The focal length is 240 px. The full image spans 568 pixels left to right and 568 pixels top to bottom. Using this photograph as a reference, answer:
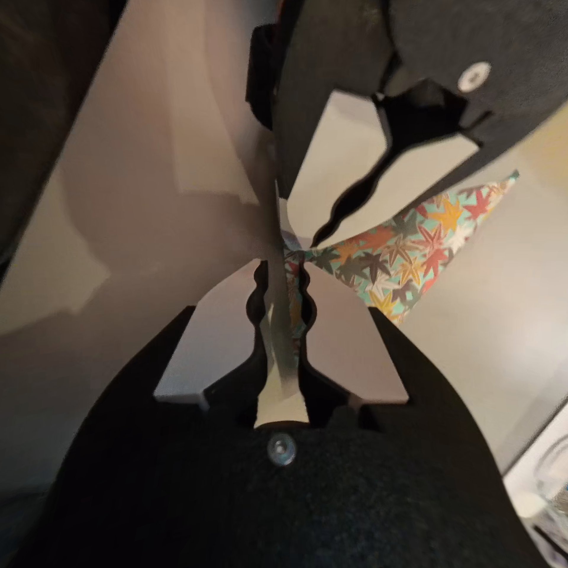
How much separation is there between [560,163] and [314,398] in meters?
0.280

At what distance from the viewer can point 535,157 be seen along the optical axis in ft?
0.608

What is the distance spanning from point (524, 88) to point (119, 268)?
17.5 centimetres

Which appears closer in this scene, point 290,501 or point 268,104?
point 290,501

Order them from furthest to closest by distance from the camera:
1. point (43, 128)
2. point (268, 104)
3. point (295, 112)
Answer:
point (43, 128)
point (268, 104)
point (295, 112)

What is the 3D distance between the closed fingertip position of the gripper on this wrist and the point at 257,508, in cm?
11.3

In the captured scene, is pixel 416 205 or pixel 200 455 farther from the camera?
pixel 416 205

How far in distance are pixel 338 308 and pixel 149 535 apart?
76mm

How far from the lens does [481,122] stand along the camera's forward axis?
75 millimetres

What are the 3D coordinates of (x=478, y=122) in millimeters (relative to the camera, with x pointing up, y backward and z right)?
(51, -76, 62)

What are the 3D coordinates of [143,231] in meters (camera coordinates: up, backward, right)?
(0.029, -0.131, -0.077)

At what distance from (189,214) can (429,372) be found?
133 mm

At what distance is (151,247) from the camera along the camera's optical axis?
0.440 ft

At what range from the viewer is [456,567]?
36 mm

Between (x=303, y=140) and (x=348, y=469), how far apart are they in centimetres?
8.5

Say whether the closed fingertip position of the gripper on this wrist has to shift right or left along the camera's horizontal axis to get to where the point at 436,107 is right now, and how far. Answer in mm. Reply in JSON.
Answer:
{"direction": "right", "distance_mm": 54}

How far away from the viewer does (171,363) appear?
0.071 meters

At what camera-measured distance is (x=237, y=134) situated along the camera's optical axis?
0.423 feet

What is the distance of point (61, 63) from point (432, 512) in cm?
19.1

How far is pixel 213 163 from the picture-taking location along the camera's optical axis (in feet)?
0.427

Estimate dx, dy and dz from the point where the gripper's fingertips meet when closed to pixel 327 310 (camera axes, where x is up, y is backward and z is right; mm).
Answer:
(-21, 51, 17)

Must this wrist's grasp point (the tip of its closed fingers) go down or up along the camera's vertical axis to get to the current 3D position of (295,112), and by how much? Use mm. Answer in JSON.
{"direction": "up", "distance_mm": 36}

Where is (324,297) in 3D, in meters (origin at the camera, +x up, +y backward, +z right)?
(-0.006, -0.098, 0.017)

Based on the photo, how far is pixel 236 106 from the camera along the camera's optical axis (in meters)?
0.125

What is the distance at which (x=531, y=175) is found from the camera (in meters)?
0.189

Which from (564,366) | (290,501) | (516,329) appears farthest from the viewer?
(564,366)

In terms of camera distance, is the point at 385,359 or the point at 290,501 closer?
the point at 290,501
